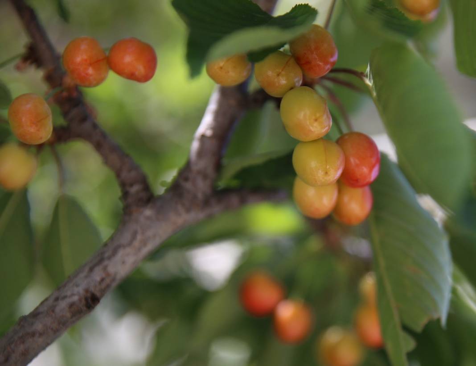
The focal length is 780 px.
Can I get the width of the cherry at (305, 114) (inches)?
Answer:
Around 0.8 in
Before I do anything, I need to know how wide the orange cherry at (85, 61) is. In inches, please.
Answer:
Around 0.8 in
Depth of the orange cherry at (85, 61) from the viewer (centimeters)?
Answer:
Around 29.6 cm
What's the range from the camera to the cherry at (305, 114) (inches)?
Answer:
Around 10.4 in
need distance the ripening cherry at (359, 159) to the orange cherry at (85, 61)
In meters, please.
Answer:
Around 0.110 m
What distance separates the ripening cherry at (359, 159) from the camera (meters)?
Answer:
Around 0.285 m
